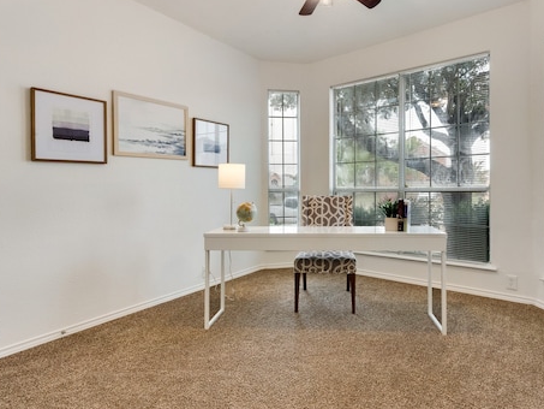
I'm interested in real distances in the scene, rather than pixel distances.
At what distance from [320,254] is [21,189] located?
2.26 metres

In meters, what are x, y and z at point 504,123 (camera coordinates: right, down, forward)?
(2.24, -0.78, 2.91)

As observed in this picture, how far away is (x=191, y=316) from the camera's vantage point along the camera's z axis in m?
2.98

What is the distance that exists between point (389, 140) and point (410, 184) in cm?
60

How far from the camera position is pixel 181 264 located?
359cm

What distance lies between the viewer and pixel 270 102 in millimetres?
4522

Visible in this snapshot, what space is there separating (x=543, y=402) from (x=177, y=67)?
3.80 m

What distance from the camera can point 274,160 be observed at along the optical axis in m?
4.54

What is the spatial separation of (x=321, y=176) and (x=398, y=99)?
1.35m

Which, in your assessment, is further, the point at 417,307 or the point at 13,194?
the point at 417,307

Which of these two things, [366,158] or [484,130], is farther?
[366,158]

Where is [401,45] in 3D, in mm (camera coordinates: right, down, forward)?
(1502, -1835, 3578)

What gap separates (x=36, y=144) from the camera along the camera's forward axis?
250 centimetres

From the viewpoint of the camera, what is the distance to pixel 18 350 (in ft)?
8.16

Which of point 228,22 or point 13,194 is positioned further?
point 228,22

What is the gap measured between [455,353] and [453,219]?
5.57 ft

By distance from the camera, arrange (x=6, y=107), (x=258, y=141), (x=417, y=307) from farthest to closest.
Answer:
1. (x=258, y=141)
2. (x=417, y=307)
3. (x=6, y=107)

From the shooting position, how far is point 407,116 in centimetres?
368

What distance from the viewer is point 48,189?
2.60 meters

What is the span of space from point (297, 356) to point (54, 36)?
2.84 meters

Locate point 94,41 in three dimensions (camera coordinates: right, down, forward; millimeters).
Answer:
(-1415, -1326, 2797)

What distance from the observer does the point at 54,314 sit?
267 centimetres

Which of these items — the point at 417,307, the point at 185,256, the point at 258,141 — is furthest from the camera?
the point at 258,141
